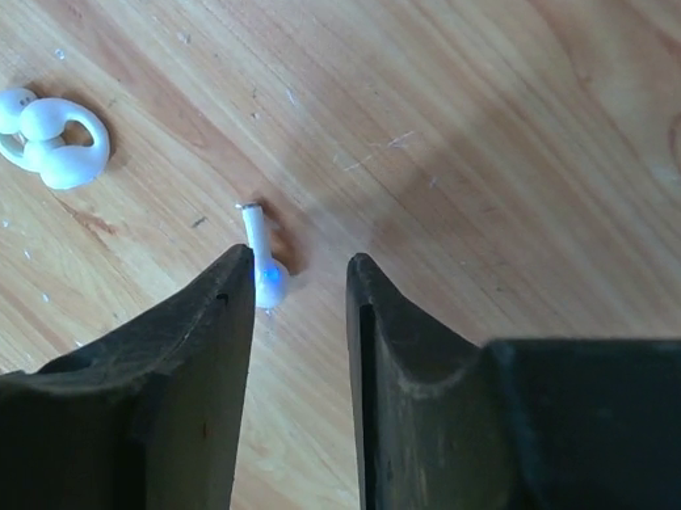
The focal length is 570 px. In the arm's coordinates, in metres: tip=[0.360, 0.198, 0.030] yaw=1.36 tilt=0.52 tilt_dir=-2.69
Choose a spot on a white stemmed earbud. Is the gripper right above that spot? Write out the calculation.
White stemmed earbud: at (270, 273)
Spot straight below the gripper: (318, 231)
Gap right in the picture: about -0.012 m
Gap up in the picture: about -0.012 m
Picture right, in the arm's axes = (cos(yaw), sin(yaw)) = (cos(1.36), sin(1.36)) = (0.209, 0.978)
Picture up, in the arm's axes = (-sin(yaw), cos(yaw)) = (-0.978, 0.209)
Move = gap right * picture right + gap up * picture up = -0.012 * (0.209, 0.978) + (-0.012) * (-0.978, 0.209) = (0.009, -0.014) m
Target = tip + move = (0.360, 0.198) + (0.009, -0.014) = (0.369, 0.184) m
Length of the move = sqrt(0.009^2 + (-0.014)^2) = 0.017 m
Lined up (within 0.02 m)? 0.017 < 0.02, so yes
